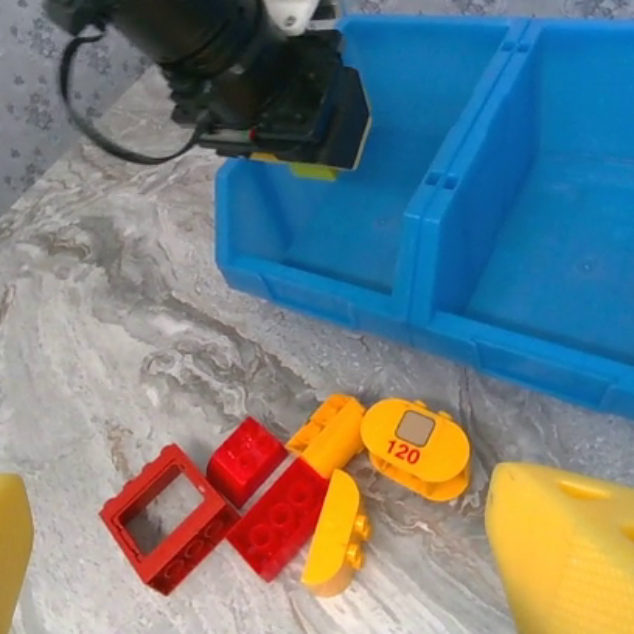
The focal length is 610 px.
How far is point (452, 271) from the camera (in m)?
0.377
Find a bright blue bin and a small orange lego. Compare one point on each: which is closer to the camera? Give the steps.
Bright blue bin: at (536, 224), depth: about 44.8 cm
Small orange lego: at (415, 445), depth: about 34.4 cm
Depths: 34.4 < 44.8
Closer to the camera: small orange lego
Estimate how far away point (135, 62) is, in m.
0.848
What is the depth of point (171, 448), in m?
0.392
